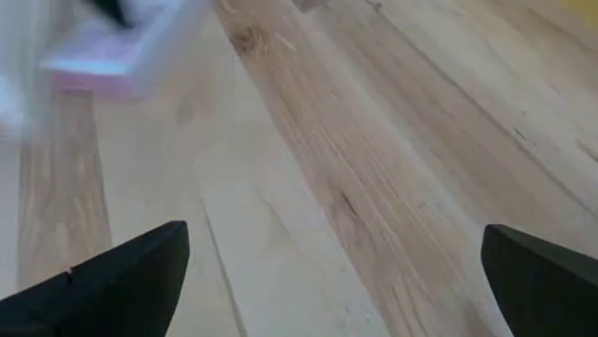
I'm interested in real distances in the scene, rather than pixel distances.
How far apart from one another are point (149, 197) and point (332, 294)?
0.315ft

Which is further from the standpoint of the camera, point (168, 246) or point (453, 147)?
point (453, 147)

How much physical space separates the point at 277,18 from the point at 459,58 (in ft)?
0.347

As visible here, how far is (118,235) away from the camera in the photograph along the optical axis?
18.2 cm

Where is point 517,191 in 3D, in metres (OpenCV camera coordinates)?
(0.077, 0.008, 0.147)

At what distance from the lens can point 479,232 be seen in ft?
0.468

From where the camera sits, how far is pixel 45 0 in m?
0.334

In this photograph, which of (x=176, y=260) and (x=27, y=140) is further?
(x=27, y=140)

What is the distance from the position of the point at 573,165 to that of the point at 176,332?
0.154m

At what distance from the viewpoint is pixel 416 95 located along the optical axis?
182mm

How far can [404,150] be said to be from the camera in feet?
0.553

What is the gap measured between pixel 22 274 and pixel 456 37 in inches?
8.84

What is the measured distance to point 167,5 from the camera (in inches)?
9.88

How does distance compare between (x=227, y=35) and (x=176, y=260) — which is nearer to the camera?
(x=176, y=260)

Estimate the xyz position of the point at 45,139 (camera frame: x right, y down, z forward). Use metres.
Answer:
(-0.142, -0.017, 0.233)

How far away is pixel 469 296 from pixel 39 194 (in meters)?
0.203

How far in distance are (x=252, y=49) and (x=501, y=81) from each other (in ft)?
0.416

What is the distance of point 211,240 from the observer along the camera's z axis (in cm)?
16.8

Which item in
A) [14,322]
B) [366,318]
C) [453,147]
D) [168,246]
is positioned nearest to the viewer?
[14,322]

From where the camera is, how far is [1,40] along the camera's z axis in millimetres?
314

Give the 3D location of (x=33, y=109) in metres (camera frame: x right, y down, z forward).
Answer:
(-0.161, -0.036, 0.252)

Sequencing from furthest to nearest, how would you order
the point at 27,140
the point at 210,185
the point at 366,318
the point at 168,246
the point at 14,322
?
the point at 27,140 → the point at 210,185 → the point at 366,318 → the point at 168,246 → the point at 14,322

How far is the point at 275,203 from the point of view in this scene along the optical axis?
0.170 metres
